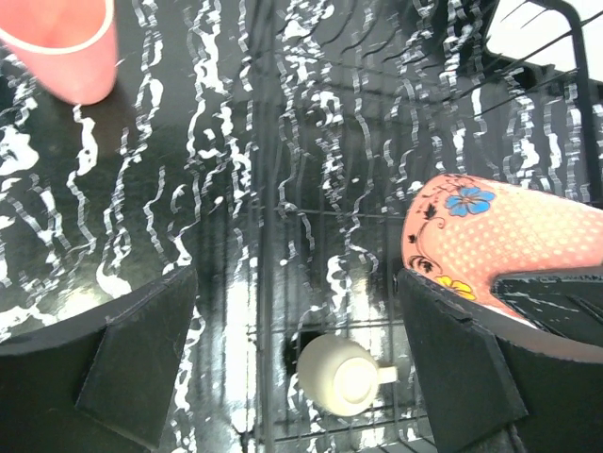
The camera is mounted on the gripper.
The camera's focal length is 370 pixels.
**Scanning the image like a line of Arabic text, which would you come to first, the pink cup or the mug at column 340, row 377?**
the mug

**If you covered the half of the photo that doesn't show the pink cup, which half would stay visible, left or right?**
left

